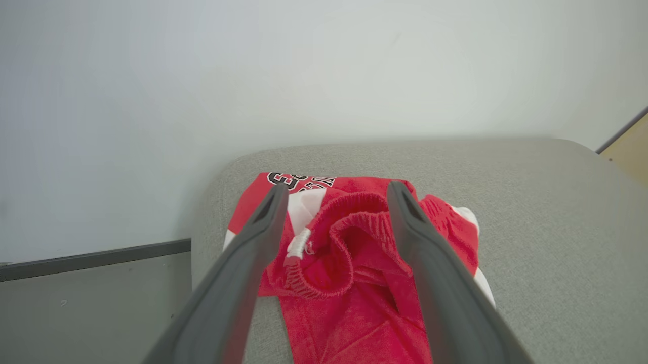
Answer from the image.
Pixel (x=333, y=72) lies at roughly 392 mm from the camera.
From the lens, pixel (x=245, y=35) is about 320 mm away.
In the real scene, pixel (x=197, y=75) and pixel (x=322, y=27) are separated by 183 mm, point to point.
